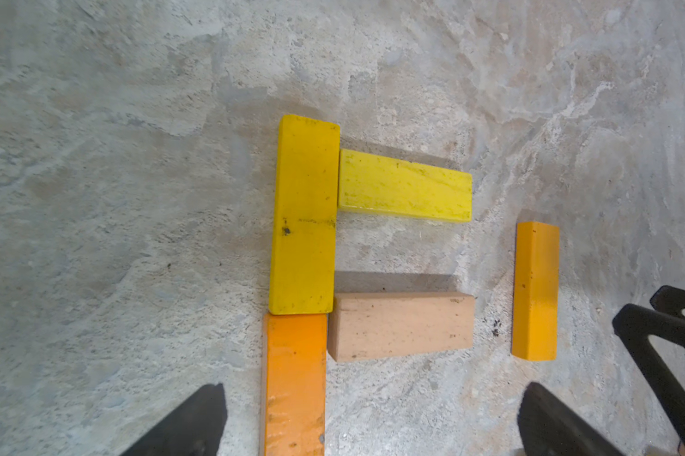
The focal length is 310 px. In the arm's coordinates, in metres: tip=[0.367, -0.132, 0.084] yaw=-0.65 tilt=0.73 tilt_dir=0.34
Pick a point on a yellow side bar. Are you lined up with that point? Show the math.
Yellow side bar: pixel (382, 186)
Going straight down, the gripper lands at: (317, 346)
Gap right in the picture ~ 0.032 m
Gap up in the picture ~ 0.075 m
Picture right, in the arm's axes = (cos(yaw), sin(yaw)) = (cos(-0.65), sin(-0.65)) = (0.796, -0.605)
Picture up, in the arm's axes = (-sin(yaw), cos(yaw)) = (0.605, 0.796)
Move = gap right * picture right + gap up * picture up = 0.032 * (0.796, -0.605) + 0.075 * (0.605, 0.796) = (0.071, 0.040) m
Goal = tip + move = (0.367, -0.132) + (0.071, 0.040) = (0.438, -0.092) m
Length of the move = sqrt(0.071**2 + 0.040**2) = 0.081 m
Lined up (within 0.02 m)? 0.081 >= 0.02, so no
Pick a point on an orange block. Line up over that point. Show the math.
Orange block: pixel (293, 376)
Going straight down, the gripper lands at: (317, 346)
Gap right in the picture ~ -0.011 m
Gap up in the picture ~ -0.011 m
Picture right, in the arm's axes = (cos(yaw), sin(yaw)) = (cos(-0.65), sin(-0.65)) = (0.796, -0.605)
Picture up, in the arm's axes = (-sin(yaw), cos(yaw)) = (0.605, 0.796)
Move = gap right * picture right + gap up * picture up = -0.011 * (0.796, -0.605) + (-0.011) * (0.605, 0.796) = (-0.015, -0.002) m
Goal = tip + move = (0.367, -0.132) + (-0.015, -0.002) = (0.352, -0.134) m
Length of the move = sqrt((-0.015)**2 + (-0.002)**2) = 0.015 m
Lined up before the move (within 0.02 m)? 0.015 < 0.02, so yes
